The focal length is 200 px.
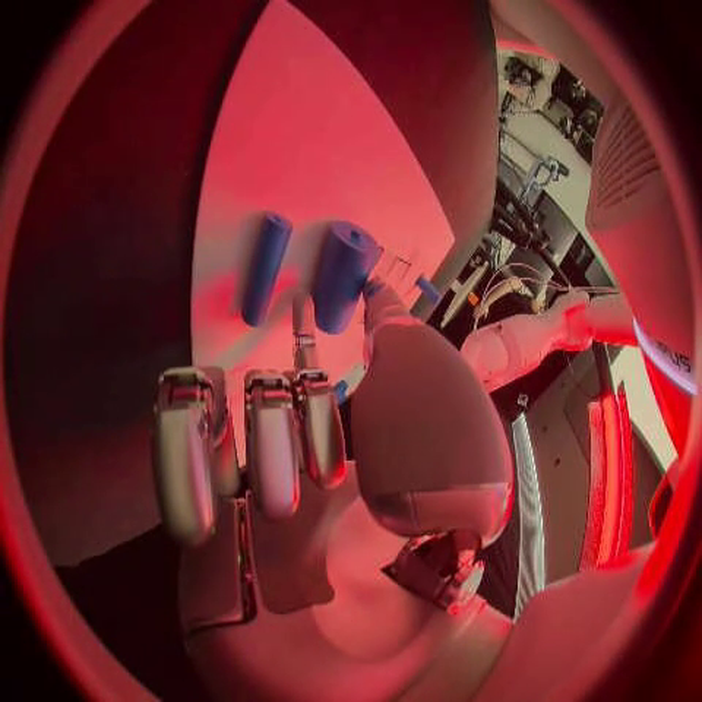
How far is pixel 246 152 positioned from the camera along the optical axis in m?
0.061

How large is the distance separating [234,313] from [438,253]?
0.320 metres

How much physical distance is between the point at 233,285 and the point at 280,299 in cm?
3.7

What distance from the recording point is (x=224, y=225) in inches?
2.95

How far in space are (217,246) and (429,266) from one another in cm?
31.8

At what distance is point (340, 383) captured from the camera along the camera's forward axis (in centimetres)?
36.3

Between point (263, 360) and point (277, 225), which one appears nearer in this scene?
point (277, 225)

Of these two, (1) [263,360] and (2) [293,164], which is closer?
(2) [293,164]

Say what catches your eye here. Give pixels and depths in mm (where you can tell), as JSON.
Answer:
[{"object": "thinner peg", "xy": [265, 265], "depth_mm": 89}, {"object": "thick blue cylinder", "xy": [342, 274]}]

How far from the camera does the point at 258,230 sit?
0.293 ft

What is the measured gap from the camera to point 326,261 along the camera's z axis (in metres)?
0.125

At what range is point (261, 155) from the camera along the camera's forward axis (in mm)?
66

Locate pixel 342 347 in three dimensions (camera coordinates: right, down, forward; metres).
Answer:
(-0.005, -0.004, 0.265)

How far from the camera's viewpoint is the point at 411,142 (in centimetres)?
11.1

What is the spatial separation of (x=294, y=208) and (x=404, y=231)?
132mm

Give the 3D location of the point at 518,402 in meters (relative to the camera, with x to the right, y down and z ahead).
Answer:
(2.497, 0.602, 2.179)

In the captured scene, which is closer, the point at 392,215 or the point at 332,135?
the point at 332,135

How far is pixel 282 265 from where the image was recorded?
11.5 centimetres
